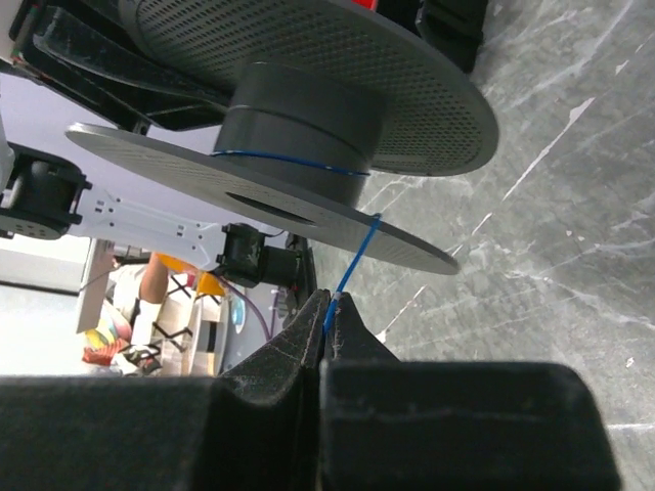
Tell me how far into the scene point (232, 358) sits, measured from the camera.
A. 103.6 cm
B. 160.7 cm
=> A. 103.6 cm
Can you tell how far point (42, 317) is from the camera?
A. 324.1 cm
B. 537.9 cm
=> A. 324.1 cm
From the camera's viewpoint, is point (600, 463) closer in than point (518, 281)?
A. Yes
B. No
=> A. Yes
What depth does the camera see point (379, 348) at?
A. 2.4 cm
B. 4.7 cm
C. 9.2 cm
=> C. 9.2 cm
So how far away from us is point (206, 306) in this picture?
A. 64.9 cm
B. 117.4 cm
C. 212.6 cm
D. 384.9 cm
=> B. 117.4 cm
